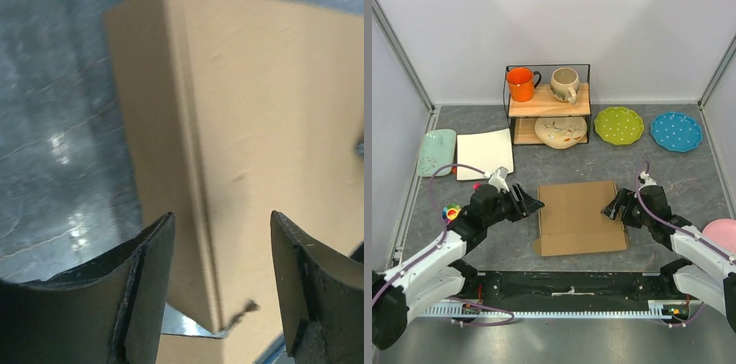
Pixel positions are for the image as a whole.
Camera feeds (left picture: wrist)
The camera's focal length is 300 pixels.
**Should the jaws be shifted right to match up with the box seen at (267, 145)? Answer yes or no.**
Yes.

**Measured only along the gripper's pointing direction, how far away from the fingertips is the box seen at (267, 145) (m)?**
0.050 m from the fingertips.

